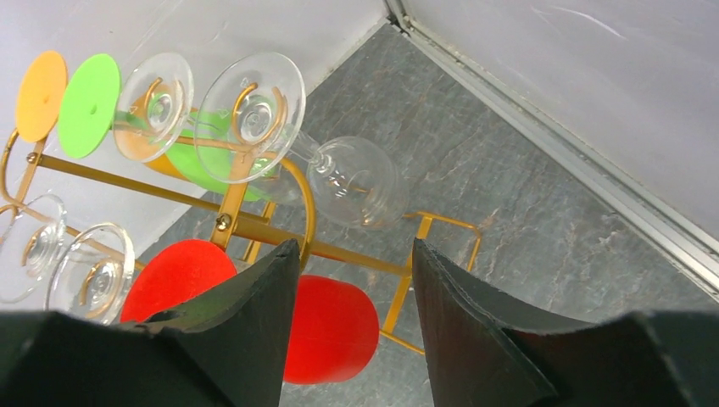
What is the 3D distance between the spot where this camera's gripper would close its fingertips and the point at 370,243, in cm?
36.3

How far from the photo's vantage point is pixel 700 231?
1.186 feet

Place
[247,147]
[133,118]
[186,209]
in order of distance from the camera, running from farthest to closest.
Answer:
[186,209], [133,118], [247,147]

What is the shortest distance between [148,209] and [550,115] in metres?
0.67

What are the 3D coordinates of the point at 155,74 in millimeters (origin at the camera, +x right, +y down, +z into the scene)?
(-123, -79, 221)

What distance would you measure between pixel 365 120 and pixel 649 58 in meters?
0.36

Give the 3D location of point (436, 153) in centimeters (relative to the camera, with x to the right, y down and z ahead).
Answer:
(10.9, -7.1, 50.7)

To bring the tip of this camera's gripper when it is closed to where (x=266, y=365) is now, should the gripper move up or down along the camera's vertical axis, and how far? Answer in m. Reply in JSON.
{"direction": "down", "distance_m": 0.026}

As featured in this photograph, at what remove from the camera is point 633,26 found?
0.27m

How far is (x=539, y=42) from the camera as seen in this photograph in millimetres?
387

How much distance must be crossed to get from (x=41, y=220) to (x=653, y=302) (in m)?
0.54

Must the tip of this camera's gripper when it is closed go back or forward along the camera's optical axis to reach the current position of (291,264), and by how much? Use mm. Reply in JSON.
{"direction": "back", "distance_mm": 20}

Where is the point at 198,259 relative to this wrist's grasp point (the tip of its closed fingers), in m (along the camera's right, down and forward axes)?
(-0.075, 0.009, 0.025)

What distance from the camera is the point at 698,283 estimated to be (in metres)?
0.35

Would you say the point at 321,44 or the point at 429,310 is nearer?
the point at 429,310

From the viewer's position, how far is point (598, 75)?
1.141 ft

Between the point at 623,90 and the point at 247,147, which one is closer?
the point at 247,147

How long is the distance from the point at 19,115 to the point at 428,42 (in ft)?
1.71

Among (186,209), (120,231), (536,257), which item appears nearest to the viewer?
(120,231)

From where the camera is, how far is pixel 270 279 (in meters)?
0.10

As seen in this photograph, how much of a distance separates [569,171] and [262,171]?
0.39 m

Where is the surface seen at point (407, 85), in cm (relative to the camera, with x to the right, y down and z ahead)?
(7.6, -18.3, 56.0)

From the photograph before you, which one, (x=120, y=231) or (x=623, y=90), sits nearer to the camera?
(x=120, y=231)

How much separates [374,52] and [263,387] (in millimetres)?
598

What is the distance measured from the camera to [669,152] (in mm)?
345

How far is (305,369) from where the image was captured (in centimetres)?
24.1

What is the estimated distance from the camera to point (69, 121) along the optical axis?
0.26 meters
